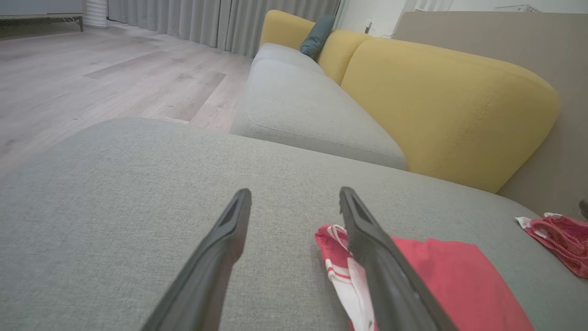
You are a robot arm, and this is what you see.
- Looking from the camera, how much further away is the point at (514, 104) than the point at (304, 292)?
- 35.6 cm
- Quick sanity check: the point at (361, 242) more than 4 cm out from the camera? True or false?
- True
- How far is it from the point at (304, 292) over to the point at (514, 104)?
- 73.7 cm
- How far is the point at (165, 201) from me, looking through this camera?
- 25.1 cm
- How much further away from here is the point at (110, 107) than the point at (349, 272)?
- 91.1 cm
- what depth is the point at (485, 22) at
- 93.3 cm
